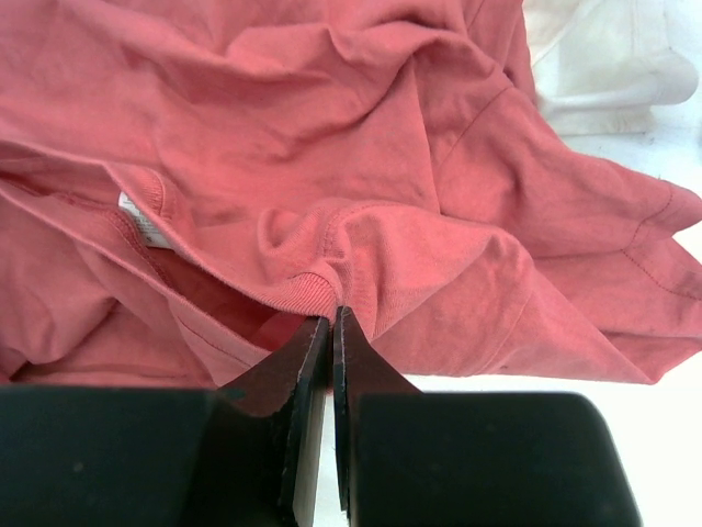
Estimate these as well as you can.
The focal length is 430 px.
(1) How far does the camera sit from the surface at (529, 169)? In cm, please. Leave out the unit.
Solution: 19.4
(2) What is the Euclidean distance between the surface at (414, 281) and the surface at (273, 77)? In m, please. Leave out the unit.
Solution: 0.121
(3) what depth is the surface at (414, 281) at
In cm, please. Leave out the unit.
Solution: 16.8
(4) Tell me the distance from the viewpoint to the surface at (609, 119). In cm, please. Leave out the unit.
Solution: 24.1
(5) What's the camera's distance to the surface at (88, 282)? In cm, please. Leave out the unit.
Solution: 20.7
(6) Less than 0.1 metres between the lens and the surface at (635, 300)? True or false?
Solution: False.
